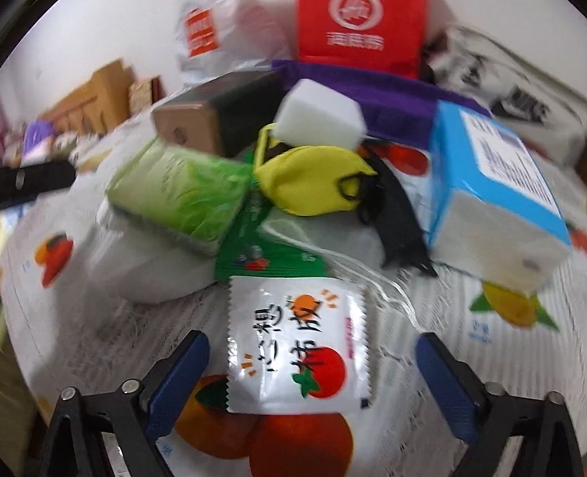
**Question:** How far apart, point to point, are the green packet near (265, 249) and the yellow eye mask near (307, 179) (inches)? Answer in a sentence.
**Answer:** Taking depth into account, the green packet near (265, 249) and the yellow eye mask near (307, 179) are 1.7 in apart.

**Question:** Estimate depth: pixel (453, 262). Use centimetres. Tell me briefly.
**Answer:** Pixel (453, 262) has a depth from the camera of 12.8 cm.

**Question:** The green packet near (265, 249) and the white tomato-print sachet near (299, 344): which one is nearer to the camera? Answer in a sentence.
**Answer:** From the camera's viewpoint, the closer of the green packet near (265, 249) and the white tomato-print sachet near (299, 344) is the white tomato-print sachet.

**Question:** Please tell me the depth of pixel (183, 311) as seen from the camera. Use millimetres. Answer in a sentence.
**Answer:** From where the picture was taken, pixel (183, 311) is about 124 mm away.

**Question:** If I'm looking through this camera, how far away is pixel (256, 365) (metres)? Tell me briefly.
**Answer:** Pixel (256, 365) has a depth from the camera of 0.100 m.

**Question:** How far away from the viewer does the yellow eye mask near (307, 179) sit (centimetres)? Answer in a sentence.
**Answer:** The z-distance from the camera to the yellow eye mask near (307, 179) is 13.4 cm.

